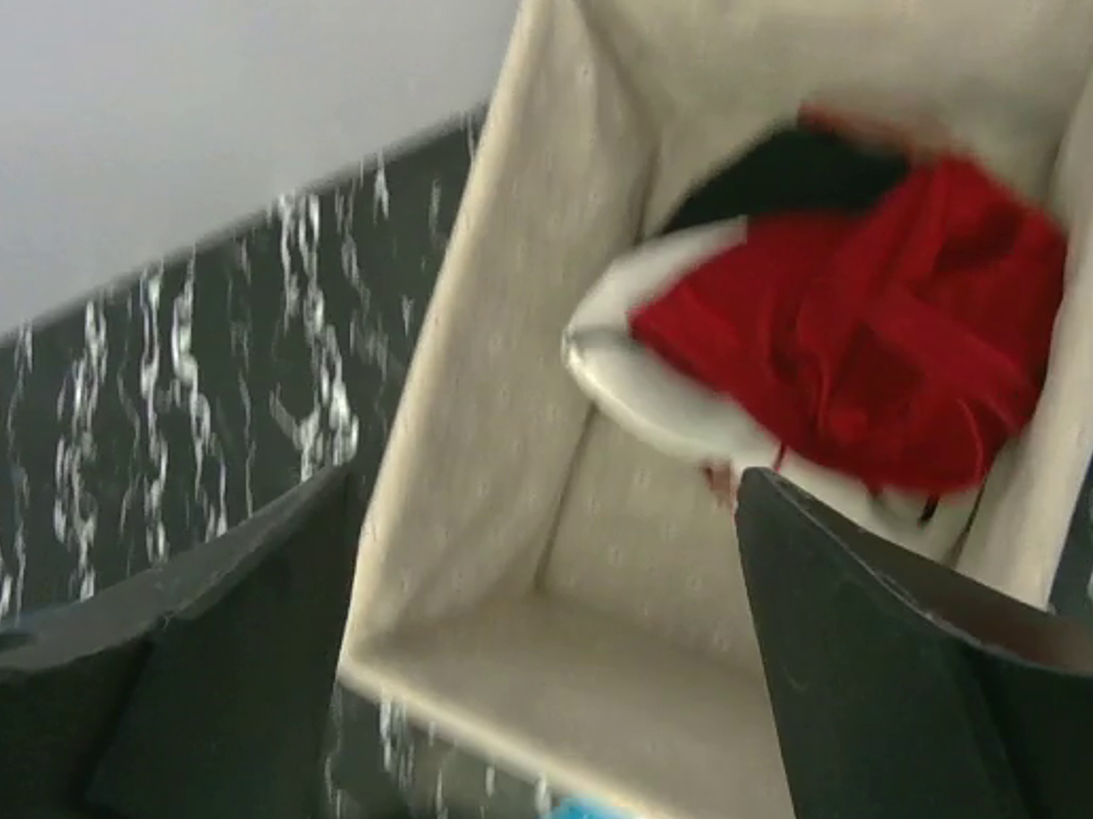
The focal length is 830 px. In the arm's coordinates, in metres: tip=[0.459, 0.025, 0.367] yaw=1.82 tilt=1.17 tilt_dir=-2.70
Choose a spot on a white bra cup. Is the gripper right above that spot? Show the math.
White bra cup: pixel (678, 416)
Spot straight below the gripper: (821, 555)
Error right in the picture ≈ -0.049 m
Error up in the picture ≈ 0.065 m
Picture right, in the arm's axes = (cos(yaw), sin(yaw)) = (cos(1.82), sin(1.82)) = (-0.247, 0.969)
Picture up, in the arm's axes = (-sin(yaw), cos(yaw)) = (-0.969, -0.247)
Move = error right × picture right + error up × picture up = -0.049 × (-0.247, 0.969) + 0.065 × (-0.969, -0.247) = (-0.051, -0.064) m
Target = tip + move = (0.459, 0.025) + (-0.051, -0.064) = (0.408, -0.039) m
Length of the move = √((-0.051)² + (-0.064)²) = 0.082 m
Lined up (within 0.02 m)? 0.082 ≥ 0.02, so no
